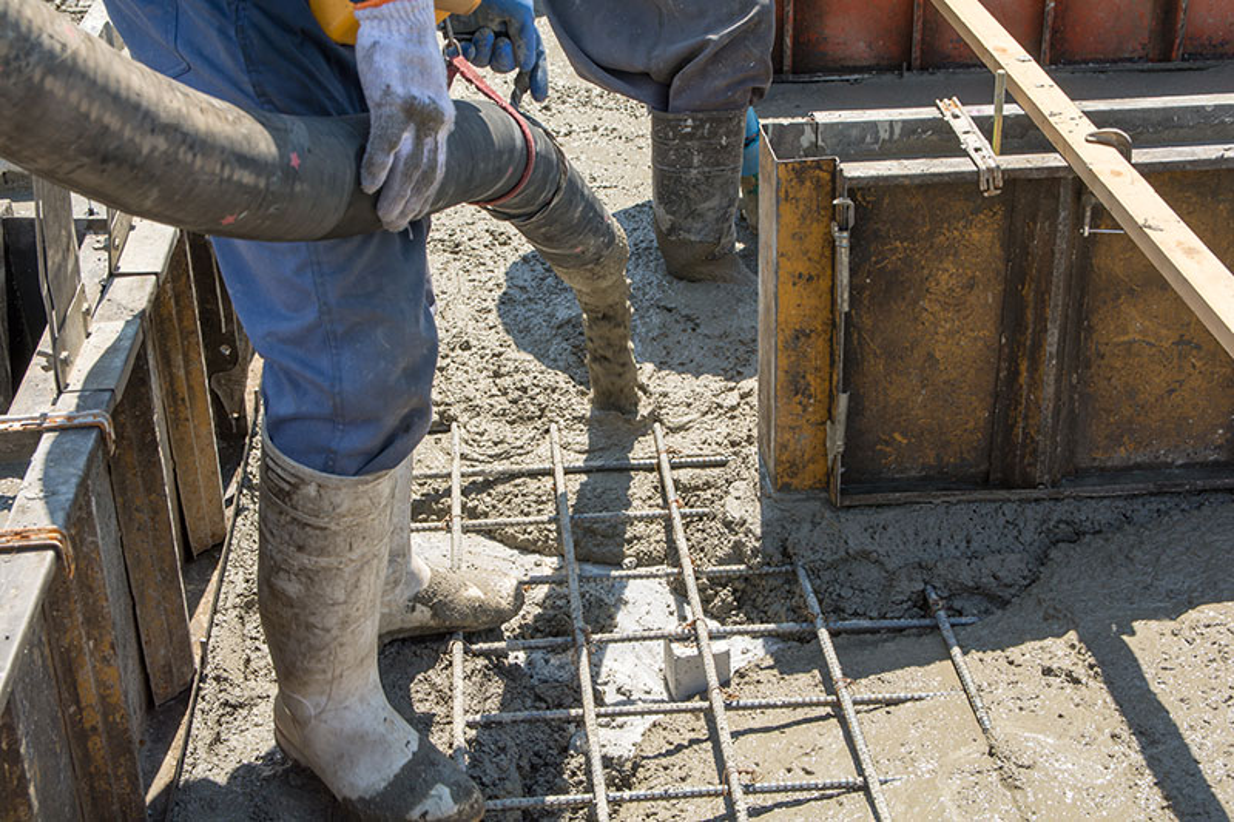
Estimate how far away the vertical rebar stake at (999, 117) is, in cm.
339.6
